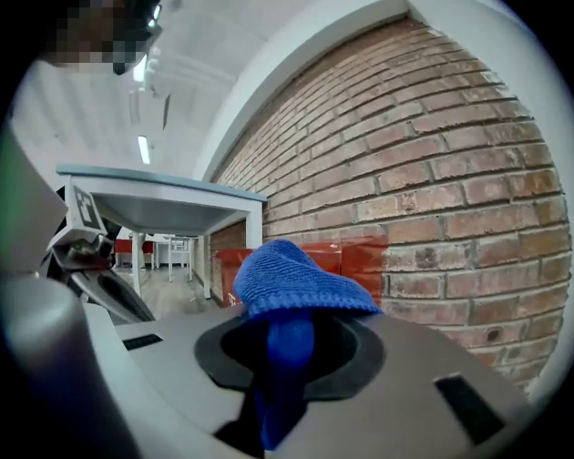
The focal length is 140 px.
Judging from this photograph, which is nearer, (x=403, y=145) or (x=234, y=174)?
(x=403, y=145)

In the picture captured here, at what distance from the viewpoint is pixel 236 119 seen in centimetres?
82.7

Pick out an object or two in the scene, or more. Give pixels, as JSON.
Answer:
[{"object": "box", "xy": [326, 259]}, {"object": "cloth", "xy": [298, 282]}, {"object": "wall", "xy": [435, 177]}, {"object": "table", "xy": [160, 201]}]

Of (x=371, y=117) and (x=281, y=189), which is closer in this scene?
(x=371, y=117)

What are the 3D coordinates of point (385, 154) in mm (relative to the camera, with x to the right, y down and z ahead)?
(243, -187, 270)

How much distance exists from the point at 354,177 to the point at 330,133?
19.8 cm

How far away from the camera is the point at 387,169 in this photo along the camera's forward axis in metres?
0.269

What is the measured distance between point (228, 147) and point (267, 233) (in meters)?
1.037

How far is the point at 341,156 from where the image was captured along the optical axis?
0.364 m

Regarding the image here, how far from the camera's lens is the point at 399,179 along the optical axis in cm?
24.9

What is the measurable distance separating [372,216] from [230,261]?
34.1cm

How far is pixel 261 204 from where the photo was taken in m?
0.602

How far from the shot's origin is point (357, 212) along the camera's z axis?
0.324m

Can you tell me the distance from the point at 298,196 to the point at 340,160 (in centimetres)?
18.6

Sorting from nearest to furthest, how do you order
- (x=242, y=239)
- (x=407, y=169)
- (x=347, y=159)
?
1. (x=407, y=169)
2. (x=347, y=159)
3. (x=242, y=239)

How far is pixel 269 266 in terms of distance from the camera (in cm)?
7.6

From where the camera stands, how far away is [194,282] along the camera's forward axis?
6.158ft

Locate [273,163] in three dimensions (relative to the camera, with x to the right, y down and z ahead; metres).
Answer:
(-0.064, -0.317, 0.622)
